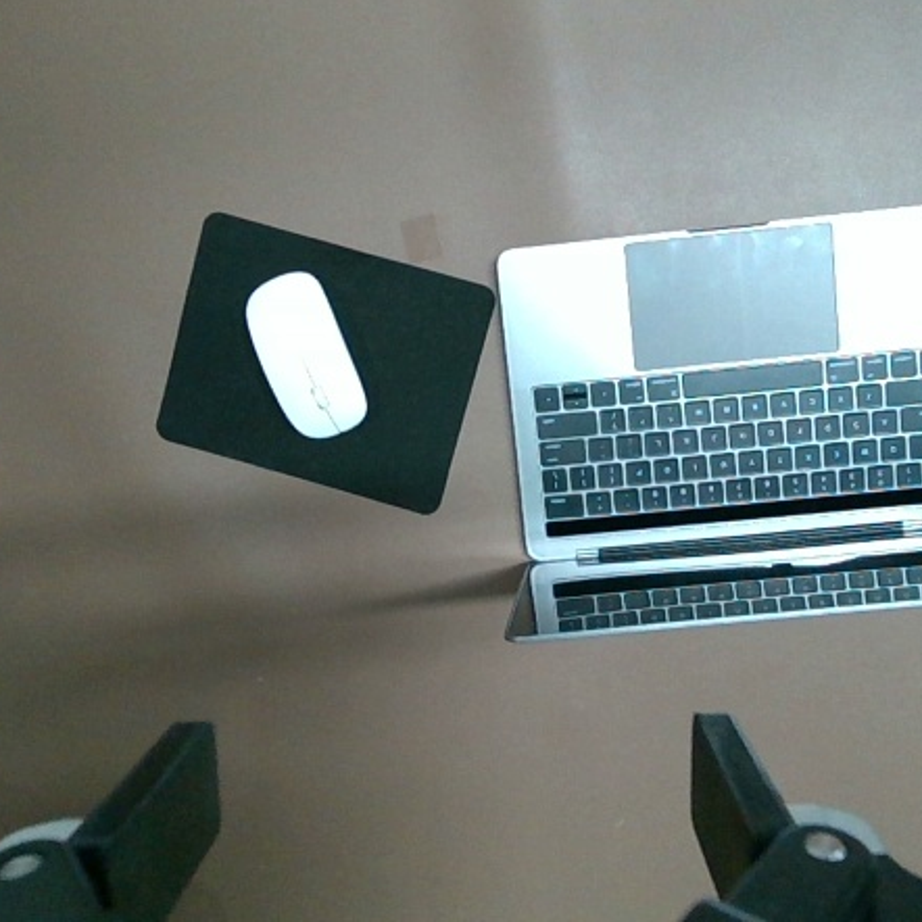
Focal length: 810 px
Question: how far left right up down to get on the trackpad
Measure in cm. Roughly is fine. Don't use digits.
Answer: Right by sixteen centimetres and up by twelve centimetres

Question: Is the silver-grey laptop rightward of where the gripper currently is? (Y/N)
Answer: Y

Question: Quick one: depth of the trackpad (cm)? Roughly is fine. Don't use digits.
Answer: Fifty-three centimetres

Question: i need the depth for the silver-grey laptop
Measure in cm. Roughly is fine. Don't use digits.
Answer: Fifty-three centimetres

